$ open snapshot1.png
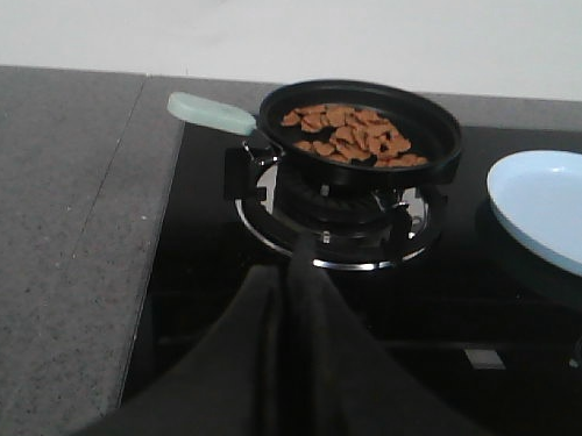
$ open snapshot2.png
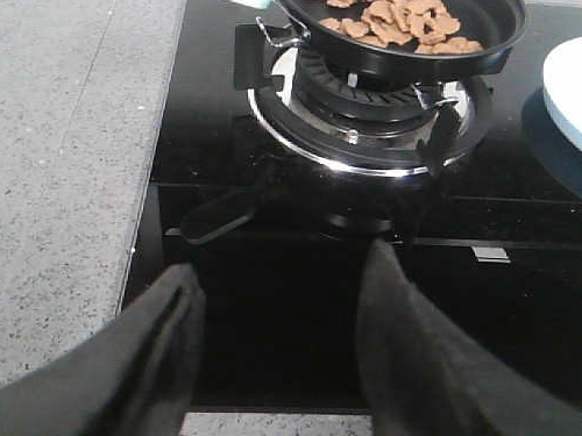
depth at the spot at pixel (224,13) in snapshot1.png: 667 mm.
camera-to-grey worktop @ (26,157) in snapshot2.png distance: 362 mm.
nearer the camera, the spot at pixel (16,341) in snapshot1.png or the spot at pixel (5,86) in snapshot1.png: The spot at pixel (16,341) in snapshot1.png.
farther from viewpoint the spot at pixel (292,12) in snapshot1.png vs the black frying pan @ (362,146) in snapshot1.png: The spot at pixel (292,12) in snapshot1.png.
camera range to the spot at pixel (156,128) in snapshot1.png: 599 mm.
